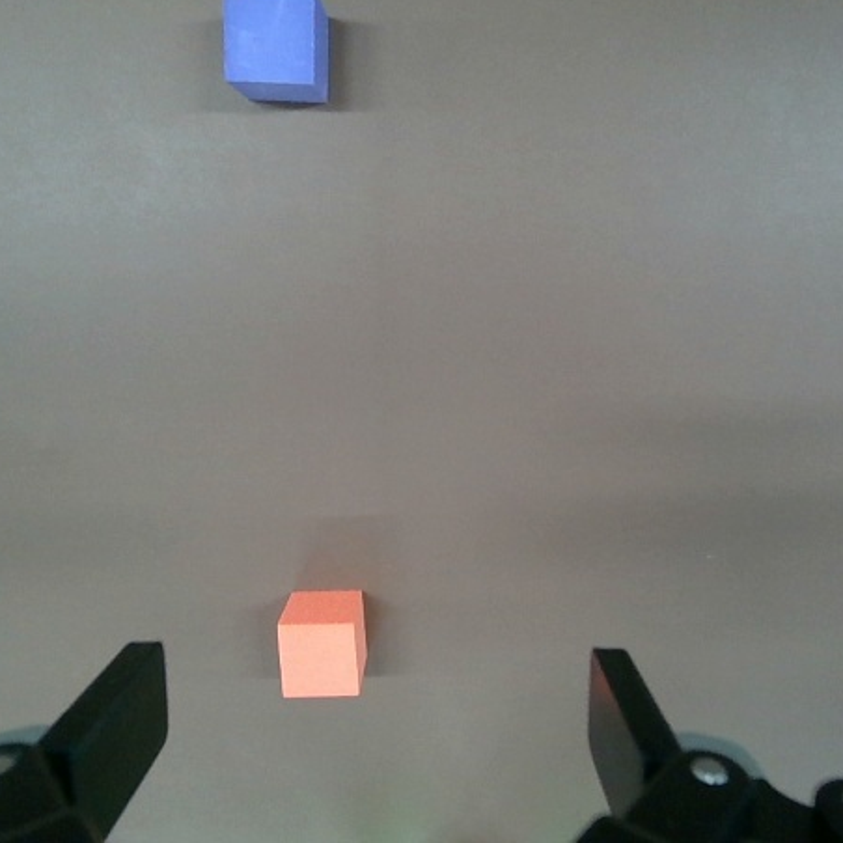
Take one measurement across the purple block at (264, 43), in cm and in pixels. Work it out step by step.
Physical size ≈ 7.1 cm
Endpoints: (222, 43), (329, 43)
Size in pixels = 329 − 222 = 107 px
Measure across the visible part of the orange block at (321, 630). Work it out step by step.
Physical size ≈ 8.5 cm
Endpoints: (321, 590), (321, 698)
Size in pixels = 698 − 590 = 108 px
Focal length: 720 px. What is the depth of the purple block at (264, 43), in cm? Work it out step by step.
Distance from the camera = focal length × physical size / size in pixels = 720 × 7.1 / 107 = 47.8 cm
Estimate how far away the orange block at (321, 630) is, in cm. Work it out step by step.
Distance from the camera = focal length × physical size / size in pixels = 720 × 8.5 / 108 = 56.7 cm
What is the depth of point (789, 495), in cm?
59.7
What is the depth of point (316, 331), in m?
0.569
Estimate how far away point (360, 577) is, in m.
0.612
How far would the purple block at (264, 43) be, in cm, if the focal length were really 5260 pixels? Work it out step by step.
Distance from the camera = focal length × physical size / size in pixels = 5260 × 7.1 / 107 = 349.0 cm
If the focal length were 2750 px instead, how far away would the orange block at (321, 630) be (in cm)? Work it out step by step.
Distance from the camera = focal length × physical size / size in pixels = 2750 × 8.5 / 108 = 216.4 cm
